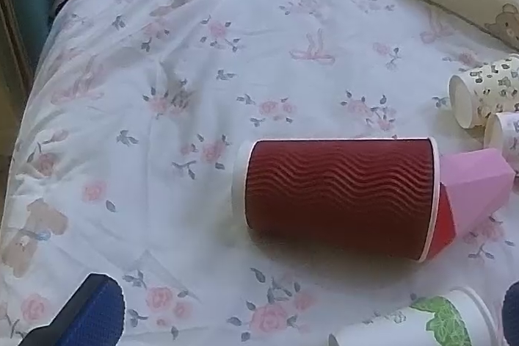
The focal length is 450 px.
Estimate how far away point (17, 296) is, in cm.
24.3
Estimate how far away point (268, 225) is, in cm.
29.6
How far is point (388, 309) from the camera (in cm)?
29.0
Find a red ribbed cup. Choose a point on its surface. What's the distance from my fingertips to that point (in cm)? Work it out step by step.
Where the fingertips would meet: at (311, 269), depth ≈ 13.1 cm
Red ribbed cup: at (368, 195), depth ≈ 27.3 cm
Forward = object depth − fingertip depth = 27.3 − 13.1 = 14.2 cm
Right of the fingertips ≈ 3.4 cm
Down from the fingertips ≈ -0.8 cm
Total distance = √(forward² + right² + down²) = √(14.2² + 3.4² + (-0.8)²) = 14.6 cm
